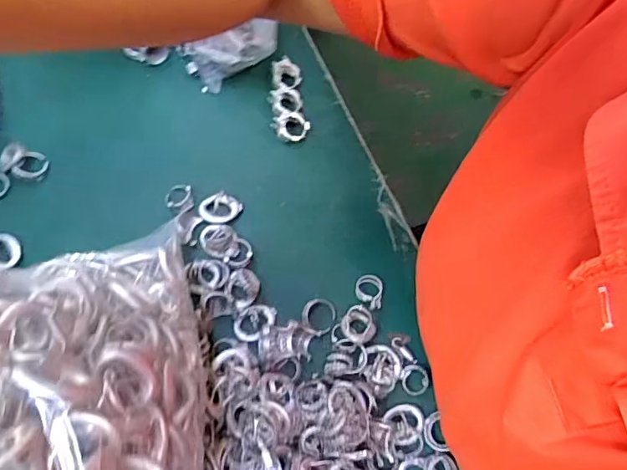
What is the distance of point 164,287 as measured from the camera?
0.298 meters

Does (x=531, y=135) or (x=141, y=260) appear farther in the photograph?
(x=141, y=260)

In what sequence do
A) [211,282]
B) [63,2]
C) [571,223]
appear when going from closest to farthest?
[63,2]
[571,223]
[211,282]

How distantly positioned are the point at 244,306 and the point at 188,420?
0.518 feet

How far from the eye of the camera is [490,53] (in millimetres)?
216

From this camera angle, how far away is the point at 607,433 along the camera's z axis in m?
0.205

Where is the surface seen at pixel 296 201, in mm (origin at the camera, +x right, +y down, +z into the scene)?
(-16, -31, 443)

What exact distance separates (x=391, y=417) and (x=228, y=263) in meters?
0.182

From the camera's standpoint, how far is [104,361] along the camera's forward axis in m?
0.220

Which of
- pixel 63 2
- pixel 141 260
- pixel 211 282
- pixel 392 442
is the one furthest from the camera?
pixel 211 282

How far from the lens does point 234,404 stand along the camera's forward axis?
0.351 metres

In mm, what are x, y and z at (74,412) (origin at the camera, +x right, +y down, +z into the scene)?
(-94, 70, 192)

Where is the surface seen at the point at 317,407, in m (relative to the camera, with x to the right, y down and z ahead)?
(0.003, 0.126, 0.353)

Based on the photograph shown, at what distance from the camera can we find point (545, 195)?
212 millimetres

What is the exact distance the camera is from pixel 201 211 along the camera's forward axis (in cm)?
43.7

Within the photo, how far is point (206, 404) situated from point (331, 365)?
0.336ft

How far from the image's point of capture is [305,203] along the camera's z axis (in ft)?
1.452

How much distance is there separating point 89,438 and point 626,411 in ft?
0.663

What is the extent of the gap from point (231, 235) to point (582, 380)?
0.951ft

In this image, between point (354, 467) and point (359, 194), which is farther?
point (359, 194)

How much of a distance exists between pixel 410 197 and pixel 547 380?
96.6cm

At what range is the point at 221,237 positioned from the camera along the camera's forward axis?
0.416 meters

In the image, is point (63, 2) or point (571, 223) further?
point (571, 223)
